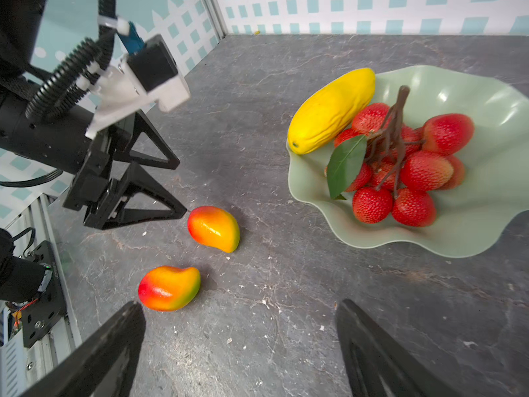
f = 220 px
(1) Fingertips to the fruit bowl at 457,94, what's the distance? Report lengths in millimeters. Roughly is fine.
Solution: 329
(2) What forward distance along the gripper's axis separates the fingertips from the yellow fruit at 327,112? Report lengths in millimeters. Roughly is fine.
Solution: 201
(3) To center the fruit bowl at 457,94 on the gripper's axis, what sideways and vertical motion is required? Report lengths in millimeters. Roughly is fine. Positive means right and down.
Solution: [244, -69]
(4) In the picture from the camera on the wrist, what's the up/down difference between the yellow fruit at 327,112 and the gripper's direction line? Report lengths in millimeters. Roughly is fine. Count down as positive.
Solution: -51
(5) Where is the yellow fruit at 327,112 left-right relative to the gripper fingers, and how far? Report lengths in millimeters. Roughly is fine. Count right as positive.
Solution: 97
